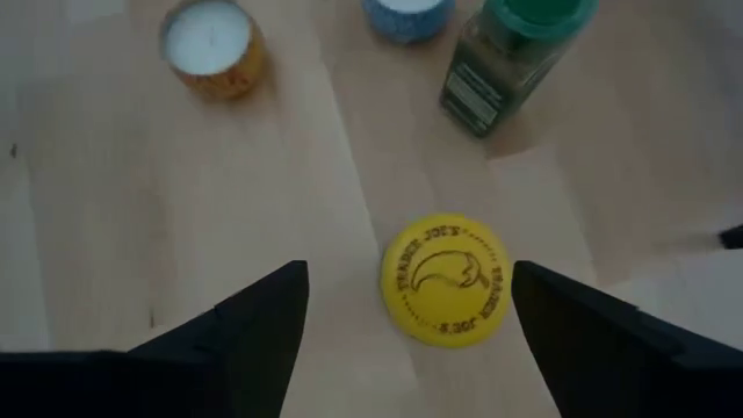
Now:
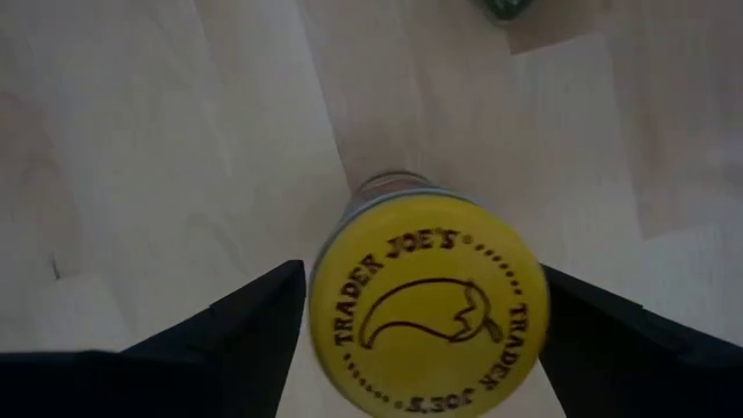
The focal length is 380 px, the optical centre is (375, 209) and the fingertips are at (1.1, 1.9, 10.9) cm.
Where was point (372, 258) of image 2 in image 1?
[416, 241]
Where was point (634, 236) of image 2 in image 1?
[596, 285]
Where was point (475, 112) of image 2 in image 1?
[466, 199]
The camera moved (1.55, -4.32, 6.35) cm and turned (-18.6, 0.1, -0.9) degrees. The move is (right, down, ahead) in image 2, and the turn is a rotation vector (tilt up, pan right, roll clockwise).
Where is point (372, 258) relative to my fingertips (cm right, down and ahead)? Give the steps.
Match in image 1: (416, 241)
Lens distortion: small
Corrected for the turn = (416, 241) rotated by (18.6, -0.1, 0.9) degrees = (417, 116)
Shift in y = 116 − 258 = -142 px
Pixels from centre = 116 − 209 = -93 px
Depth = (focal length × move down − pixels from centre × move ahead) ÷ shift = (380 × (-4.32) − (-93) × 6.35) ÷ (-142) = (-1641.6 − (-590.55)) ÷ (-142) = -1051.05 ÷ (-142) = 7.4 cm
Right of the camera = (x − centre x) × depth ÷ focal length = (372 − 375) × 7.4 ÷ 380 = -0.1 cm
Down from the camera = (y − centre y) × depth ÷ focal length = (258 − 209) × 7.4 ÷ 380 = 1.0 cm
From the fingertips = (right, down, depth) − fingertips = (-0.1, 1.0, 7.4) − (1.1, 1.9, 10.9) = (-1.2, -0.9, -3.5) cm
Between the fingers? no
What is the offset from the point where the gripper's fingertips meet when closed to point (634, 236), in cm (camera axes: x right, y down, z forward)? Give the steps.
Match in image 1: (596, 285)
Lens distortion: small
Corrected for the turn = (596, 285) rotated by (18.6, -0.1, 0.9) degrees = (592, 164)
Shift in y = 164 − 236 = -72 px
Pixels from centre = 164 − 209 = -45 px
Depth = (focal length × move down − pixels from centre × move ahead) ÷ shift = (380 × (-4.32) − (-45) × 6.35) ÷ (-72) = (-1641.6 − (-285.75)) ÷ (-72) = -1355.85 ÷ (-72) = 18.8 cm
Right of the camera ≈ 13.0 cm
Down from the camera ≈ 1.3 cm
From the fingertips = (right, down, depth) − fingertips = (13.0, 1.3, 18.8) − (1.1, 1.9, 10.9) = (11.9, -0.6, 7.9) cm
Between the fingers? no
